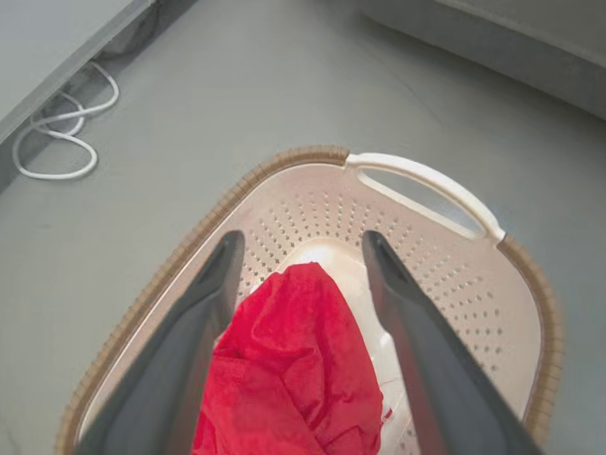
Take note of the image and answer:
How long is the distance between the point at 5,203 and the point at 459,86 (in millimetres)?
684

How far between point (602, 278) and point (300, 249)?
33.0cm

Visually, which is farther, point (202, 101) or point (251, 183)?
point (202, 101)

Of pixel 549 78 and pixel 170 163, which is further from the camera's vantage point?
pixel 170 163

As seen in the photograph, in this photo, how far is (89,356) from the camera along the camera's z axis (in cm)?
36.3

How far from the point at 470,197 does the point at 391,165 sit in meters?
0.054

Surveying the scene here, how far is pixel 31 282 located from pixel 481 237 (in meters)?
0.519

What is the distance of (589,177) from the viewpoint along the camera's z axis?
35.3 cm

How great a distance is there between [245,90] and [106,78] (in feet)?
0.812

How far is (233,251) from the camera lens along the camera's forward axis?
0.096 meters

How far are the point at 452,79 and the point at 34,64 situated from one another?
57.2cm

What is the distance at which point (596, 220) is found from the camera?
33.5 centimetres

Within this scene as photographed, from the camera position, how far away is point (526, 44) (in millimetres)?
298

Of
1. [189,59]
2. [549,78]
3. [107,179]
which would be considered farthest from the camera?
[189,59]

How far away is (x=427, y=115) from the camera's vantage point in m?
0.415

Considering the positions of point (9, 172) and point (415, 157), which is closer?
point (415, 157)

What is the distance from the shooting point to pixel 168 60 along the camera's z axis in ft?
1.675

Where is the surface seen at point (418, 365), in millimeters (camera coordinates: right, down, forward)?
(24, 29, 64)

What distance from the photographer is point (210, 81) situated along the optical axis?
0.485 m

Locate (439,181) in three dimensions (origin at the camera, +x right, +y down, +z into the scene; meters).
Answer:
(0.087, -0.029, 0.193)

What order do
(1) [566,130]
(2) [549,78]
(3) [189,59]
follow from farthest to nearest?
(3) [189,59], (1) [566,130], (2) [549,78]

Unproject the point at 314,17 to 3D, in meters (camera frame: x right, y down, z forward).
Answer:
(0.020, -0.356, 0.506)

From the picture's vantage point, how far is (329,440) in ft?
0.783
